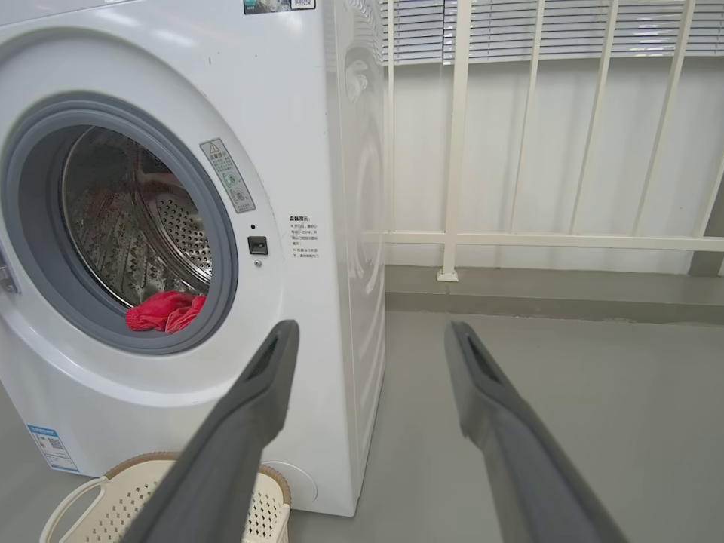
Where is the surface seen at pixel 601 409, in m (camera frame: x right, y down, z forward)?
(0.495, 0.286, 0.761)

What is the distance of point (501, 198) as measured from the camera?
1.186m

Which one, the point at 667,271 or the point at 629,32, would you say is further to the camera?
the point at 667,271

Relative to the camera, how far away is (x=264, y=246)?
424 millimetres

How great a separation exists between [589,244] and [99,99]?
4.036ft

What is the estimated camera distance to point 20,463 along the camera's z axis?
68.7 cm

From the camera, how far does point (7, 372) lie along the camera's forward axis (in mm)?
558

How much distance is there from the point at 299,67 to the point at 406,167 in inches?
34.87

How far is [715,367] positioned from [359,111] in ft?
3.330

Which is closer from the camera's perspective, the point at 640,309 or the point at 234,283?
the point at 234,283

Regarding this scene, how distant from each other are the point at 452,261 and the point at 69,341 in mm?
997

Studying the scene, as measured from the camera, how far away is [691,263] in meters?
1.162

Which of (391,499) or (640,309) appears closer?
(391,499)

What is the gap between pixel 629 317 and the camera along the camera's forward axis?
41.96 inches

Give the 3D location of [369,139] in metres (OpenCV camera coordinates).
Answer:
(0.008, -0.196, 0.549)

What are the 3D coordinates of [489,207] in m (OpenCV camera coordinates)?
(0.408, -0.209, 1.201)

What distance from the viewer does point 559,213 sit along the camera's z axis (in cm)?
116.9

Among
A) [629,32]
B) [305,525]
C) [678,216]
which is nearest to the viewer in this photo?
[305,525]

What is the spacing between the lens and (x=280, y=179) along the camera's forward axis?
375mm

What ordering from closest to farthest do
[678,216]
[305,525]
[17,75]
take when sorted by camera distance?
[17,75], [305,525], [678,216]

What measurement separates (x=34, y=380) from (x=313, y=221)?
1.772ft

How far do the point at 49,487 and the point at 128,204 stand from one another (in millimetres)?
559

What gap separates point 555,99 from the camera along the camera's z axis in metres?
1.055
